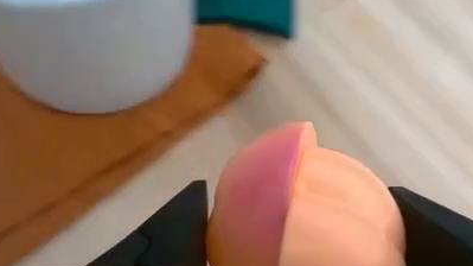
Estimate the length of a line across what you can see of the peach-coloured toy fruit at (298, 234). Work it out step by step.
Real span ~ 4.6 cm
Opposite edges: (208, 234), (403, 234)
Apparent span = 403 - 208 = 195 px
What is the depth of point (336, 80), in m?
0.211
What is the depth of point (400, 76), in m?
0.220
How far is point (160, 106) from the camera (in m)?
0.184
